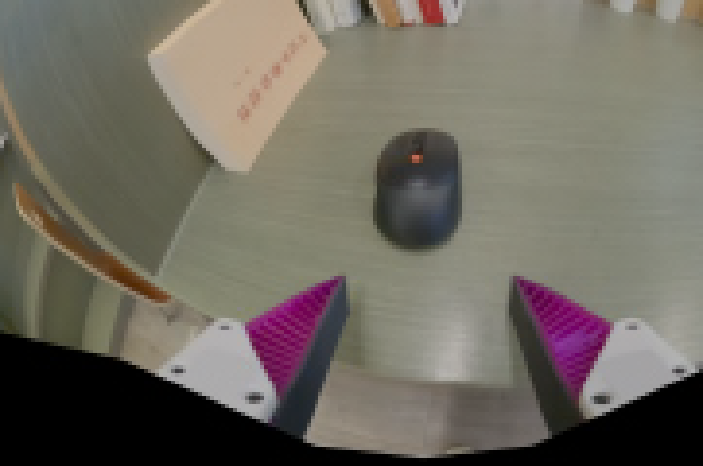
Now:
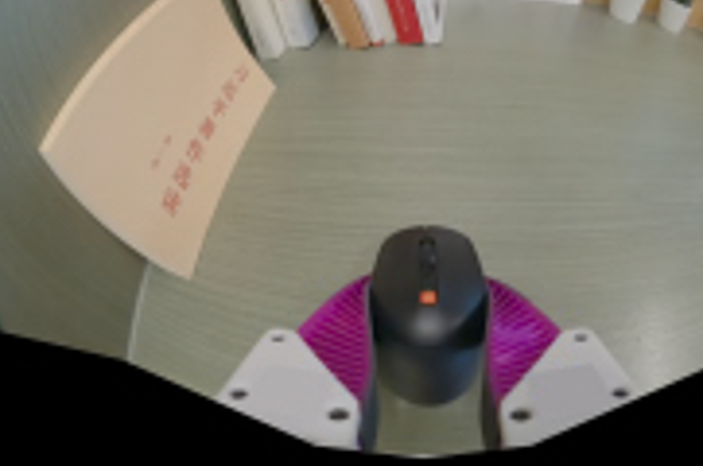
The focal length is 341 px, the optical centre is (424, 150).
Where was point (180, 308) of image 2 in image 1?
[235, 193]
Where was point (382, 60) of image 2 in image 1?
[413, 37]
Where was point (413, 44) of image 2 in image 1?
[436, 25]
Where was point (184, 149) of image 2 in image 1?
[258, 80]
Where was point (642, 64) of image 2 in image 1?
[629, 42]
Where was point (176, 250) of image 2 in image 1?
[243, 146]
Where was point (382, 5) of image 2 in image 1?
out of view
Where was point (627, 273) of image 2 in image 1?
[586, 179]
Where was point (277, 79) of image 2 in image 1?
[330, 47]
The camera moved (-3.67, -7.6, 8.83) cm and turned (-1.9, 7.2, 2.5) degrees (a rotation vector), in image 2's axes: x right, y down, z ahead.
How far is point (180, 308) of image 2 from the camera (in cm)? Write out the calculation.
Match in image 1: (235, 193)
Lens distortion: too large to triangulate
Estimated depth ~ 18.0 cm
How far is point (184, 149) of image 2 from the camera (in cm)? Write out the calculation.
Match in image 1: (258, 80)
Lens distortion: too large to triangulate
Estimated depth ~ 21.3 cm
